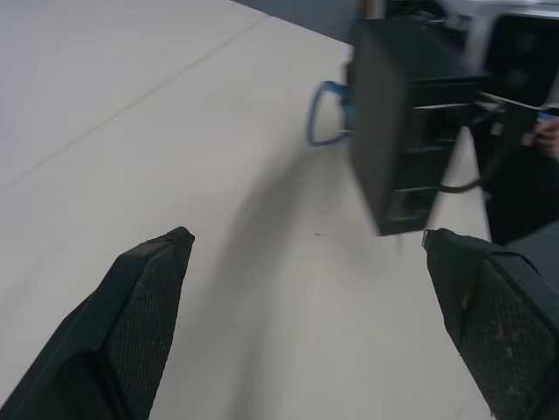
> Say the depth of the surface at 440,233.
9.6 cm from the camera.
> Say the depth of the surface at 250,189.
28.9 cm from the camera.
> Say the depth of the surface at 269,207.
27.9 cm from the camera.
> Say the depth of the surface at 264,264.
23.8 cm from the camera.
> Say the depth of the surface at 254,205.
27.7 cm from the camera.
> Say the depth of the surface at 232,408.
16.8 cm from the camera.
